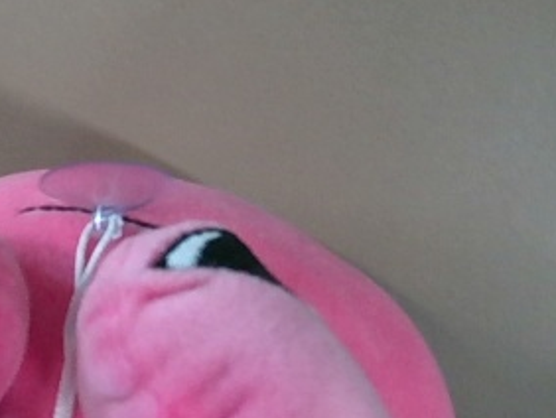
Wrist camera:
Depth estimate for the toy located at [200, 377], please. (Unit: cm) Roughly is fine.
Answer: 11
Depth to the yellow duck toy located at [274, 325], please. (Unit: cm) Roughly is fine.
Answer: Not found
